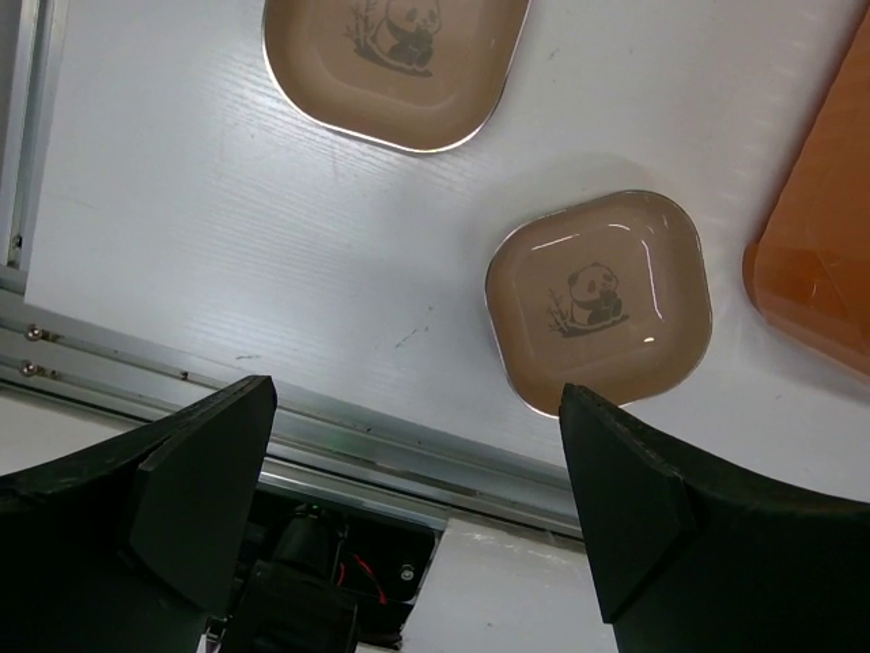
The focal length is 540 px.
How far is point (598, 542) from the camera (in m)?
0.112
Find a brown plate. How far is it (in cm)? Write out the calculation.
Pixel: (400, 74)
Opposite edges: (275, 76), (506, 76)
Apparent span = 506 − 275 = 231 px
Real span ≈ 14.1 cm
Distance = focal length × real span ÷ apparent span = 540 × 14.1 ÷ 231 = 33.0 cm
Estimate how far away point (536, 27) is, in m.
0.333
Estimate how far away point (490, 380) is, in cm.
39.9
